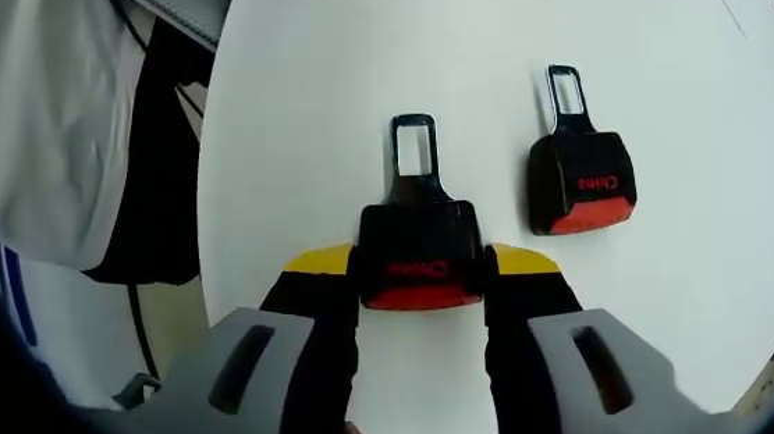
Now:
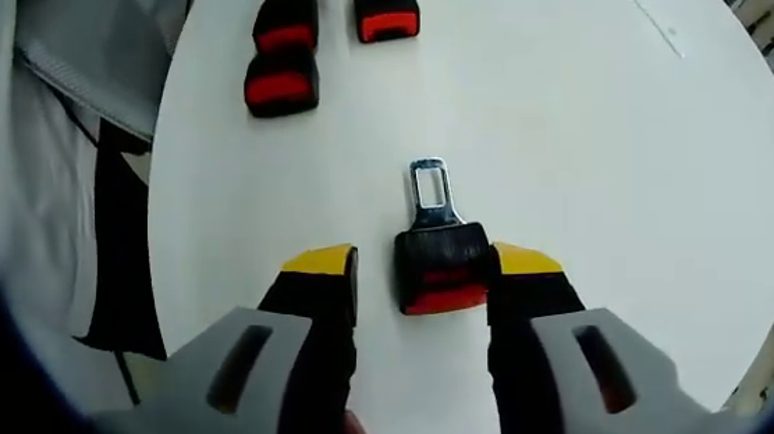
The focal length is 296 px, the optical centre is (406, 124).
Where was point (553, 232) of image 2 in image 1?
[664, 166]
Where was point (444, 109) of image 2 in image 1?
[569, 30]
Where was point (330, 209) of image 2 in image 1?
[464, 116]
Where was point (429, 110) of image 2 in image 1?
[555, 28]
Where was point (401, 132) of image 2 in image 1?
[532, 45]
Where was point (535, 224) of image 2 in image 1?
[651, 155]
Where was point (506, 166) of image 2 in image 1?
[626, 93]
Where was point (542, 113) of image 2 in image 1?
[648, 52]
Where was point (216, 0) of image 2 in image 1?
out of view
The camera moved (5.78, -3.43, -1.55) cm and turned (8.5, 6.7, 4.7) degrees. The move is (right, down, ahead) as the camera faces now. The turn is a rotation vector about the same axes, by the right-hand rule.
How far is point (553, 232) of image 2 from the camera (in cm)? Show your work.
In image 1: (664, 166)
Lens distortion: too large to triangulate
Depth ≈ 16.3 cm
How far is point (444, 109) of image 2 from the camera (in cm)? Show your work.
In image 1: (569, 30)
Lens distortion: too large to triangulate
Depth ≈ 20.6 cm
